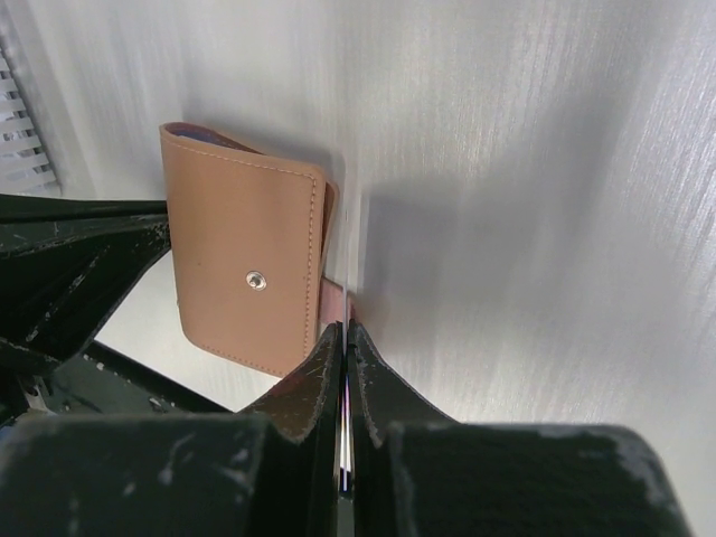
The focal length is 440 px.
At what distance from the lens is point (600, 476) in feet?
0.102

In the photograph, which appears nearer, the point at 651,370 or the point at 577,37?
the point at 577,37

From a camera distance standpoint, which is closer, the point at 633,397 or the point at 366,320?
the point at 633,397

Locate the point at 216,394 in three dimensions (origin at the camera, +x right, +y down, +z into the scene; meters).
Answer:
(-0.088, 0.076, 0.272)

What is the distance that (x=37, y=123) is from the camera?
0.240m

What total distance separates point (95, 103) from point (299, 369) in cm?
18.7

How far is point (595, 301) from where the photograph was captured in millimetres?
130

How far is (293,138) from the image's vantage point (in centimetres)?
16.0

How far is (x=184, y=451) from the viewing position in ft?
0.104

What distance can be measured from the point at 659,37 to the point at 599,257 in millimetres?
56

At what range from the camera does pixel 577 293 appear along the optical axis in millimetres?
132

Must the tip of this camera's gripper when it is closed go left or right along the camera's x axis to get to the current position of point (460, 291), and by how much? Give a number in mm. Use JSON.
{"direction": "right", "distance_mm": 39}

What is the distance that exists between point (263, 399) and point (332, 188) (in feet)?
0.293

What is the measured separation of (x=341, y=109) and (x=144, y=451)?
0.132m

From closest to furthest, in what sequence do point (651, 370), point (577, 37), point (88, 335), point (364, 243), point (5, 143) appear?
point (577, 37), point (651, 370), point (364, 243), point (88, 335), point (5, 143)

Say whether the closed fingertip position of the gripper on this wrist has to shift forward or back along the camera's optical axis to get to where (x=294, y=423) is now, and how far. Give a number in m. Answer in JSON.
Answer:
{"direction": "back", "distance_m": 0.080}

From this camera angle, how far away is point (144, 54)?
0.587 feet

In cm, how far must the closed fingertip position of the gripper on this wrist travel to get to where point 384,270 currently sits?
3.0

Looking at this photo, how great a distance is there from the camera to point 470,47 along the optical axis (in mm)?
118

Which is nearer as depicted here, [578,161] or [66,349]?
[578,161]

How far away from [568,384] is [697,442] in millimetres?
39

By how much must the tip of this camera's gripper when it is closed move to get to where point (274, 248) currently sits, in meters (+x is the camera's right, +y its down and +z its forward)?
(-0.029, -0.029, 0.022)

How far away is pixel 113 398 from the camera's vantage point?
1.165ft

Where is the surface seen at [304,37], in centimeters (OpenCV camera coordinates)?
(-1.7, -7.6, 14.1)

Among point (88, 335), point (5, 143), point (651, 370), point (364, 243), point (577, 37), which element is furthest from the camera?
point (5, 143)

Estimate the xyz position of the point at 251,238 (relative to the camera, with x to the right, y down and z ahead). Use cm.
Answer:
(-4.2, -1.3, 17.3)

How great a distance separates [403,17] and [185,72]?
0.312 ft
